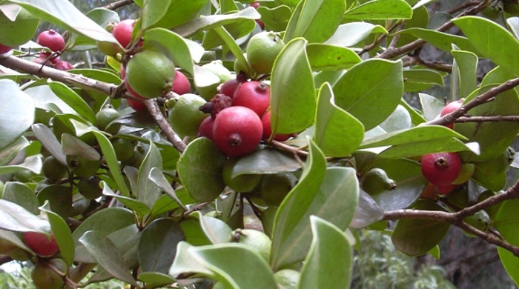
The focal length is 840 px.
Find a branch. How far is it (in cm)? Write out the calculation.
Location: (164, 124)
Edge pixels: (147, 99), (182, 151)
Size in pixels = sqrt((182 - 147)^2 + (151 - 99)^2) = 63 px
Real size: about 3.8 cm
Distance from the camera = focal length * real size / size in pixels = 840 * 3.8 / 63 = 50.7 cm
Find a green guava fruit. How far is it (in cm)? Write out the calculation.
Location: (150, 73)
Edge pixels: (127, 63), (172, 84)
Size in pixels = sqrt((172 - 127)^2 + (84 - 63)^2) = 50 px
Real size: about 2.7 cm
Distance from the camera = focal length * real size / size in pixels = 840 * 2.7 / 50 = 45.4 cm
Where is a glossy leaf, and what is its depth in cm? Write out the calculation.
Location: (315, 201)
Edge pixels: (272, 265), (342, 167)
Size in pixels = sqrt((342 - 272)^2 + (265 - 167)^2) = 120 px
Real size: about 5.5 cm
Distance from the camera = focal length * real size / size in pixels = 840 * 5.5 / 120 = 38.5 cm
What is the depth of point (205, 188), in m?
0.45
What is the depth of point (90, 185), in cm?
57.4
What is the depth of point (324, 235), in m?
0.35
